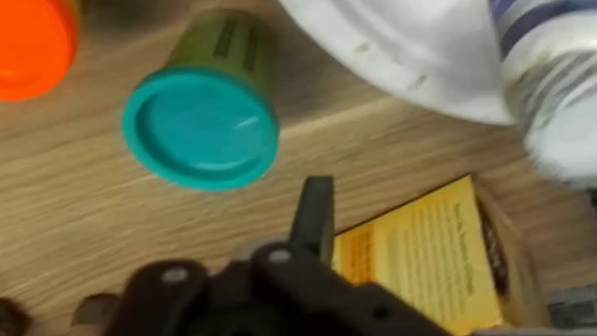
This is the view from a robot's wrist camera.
1. How about the green-lidded tub at [202, 121], does it exceed 2 cm across?
a. No
b. Yes
b. Yes
